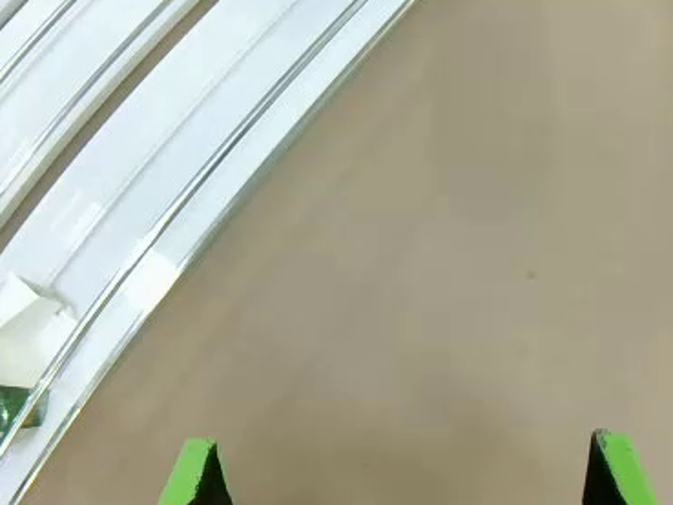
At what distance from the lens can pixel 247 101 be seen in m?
0.26

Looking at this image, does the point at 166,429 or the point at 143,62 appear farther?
the point at 143,62

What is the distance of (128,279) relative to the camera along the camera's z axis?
0.24m

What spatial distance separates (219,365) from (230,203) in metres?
0.06

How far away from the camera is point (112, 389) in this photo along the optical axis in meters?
0.25

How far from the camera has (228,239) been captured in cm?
25.8

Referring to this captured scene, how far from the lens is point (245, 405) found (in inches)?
9.75

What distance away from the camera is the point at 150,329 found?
0.25 m

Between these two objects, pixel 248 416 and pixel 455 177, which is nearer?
pixel 248 416

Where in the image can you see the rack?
[166,133]

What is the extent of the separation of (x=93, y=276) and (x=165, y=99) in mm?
76

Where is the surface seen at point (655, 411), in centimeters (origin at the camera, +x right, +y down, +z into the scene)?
(13.3, 6.8, 25.3)

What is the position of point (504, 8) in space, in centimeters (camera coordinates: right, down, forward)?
(7.5, -11.2, 28.2)

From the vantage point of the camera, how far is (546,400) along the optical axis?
252 millimetres

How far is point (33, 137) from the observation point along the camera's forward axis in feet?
0.84

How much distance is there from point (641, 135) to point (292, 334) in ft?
0.58

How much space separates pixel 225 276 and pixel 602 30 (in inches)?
8.03
